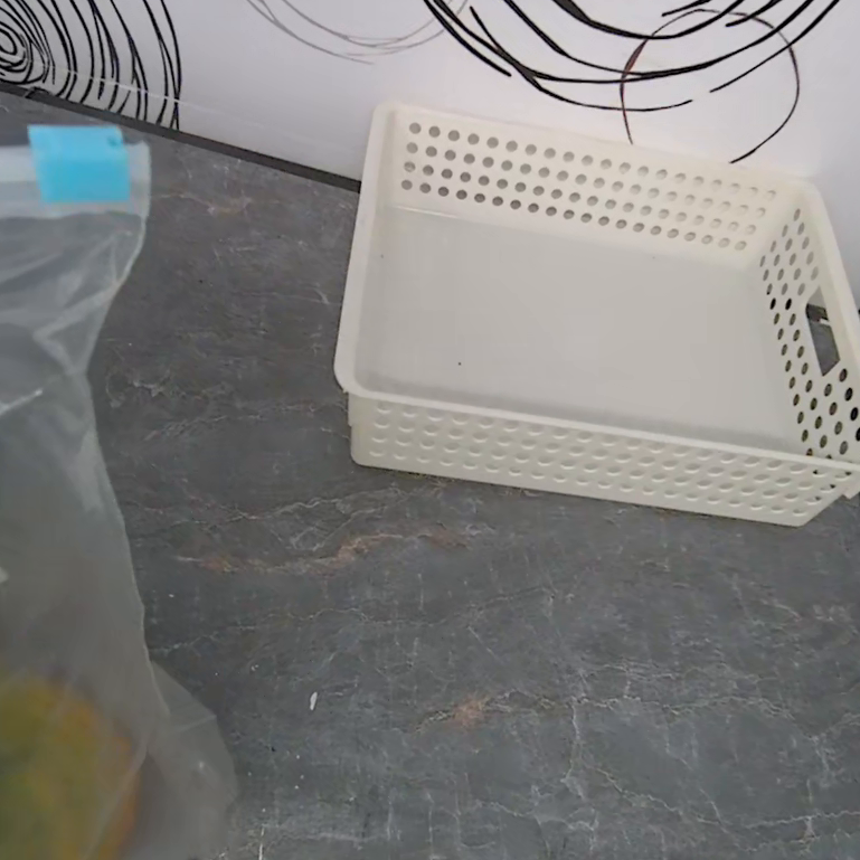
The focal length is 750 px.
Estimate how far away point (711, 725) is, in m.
0.44
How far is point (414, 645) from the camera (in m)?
0.43
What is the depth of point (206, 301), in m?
0.53
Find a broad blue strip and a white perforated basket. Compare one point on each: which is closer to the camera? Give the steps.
Broad blue strip: at (79, 158), depth ≈ 12.3 cm
White perforated basket: at (602, 317), depth ≈ 57.4 cm
Depths: 12.3 < 57.4
Closer: broad blue strip
